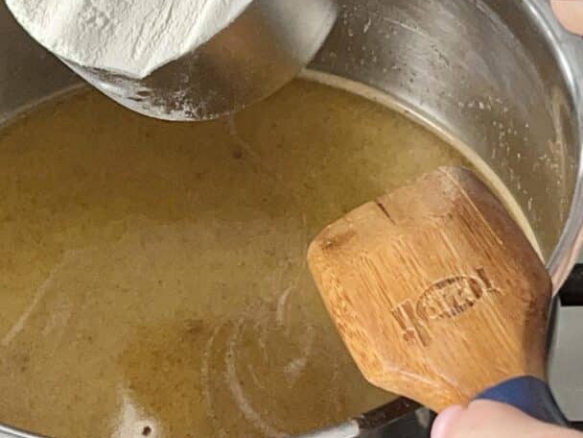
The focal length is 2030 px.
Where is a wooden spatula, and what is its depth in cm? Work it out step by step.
Location: (440, 295)
Edge pixels: (353, 210), (564, 417)
Apparent size = sqrt((564 - 353)**2 + (417 - 210)**2) = 296 px
Real size ~ 7.1 cm
Depth = focal length * real size / apparent size = 2030 * 7.1 / 296 = 48.7 cm
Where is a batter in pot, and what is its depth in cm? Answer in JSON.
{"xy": [140, 268], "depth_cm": 68.3}
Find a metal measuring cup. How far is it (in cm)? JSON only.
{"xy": [273, 5], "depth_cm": 52.6}
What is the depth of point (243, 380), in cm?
63.6
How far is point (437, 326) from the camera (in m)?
0.481
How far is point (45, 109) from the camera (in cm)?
74.5
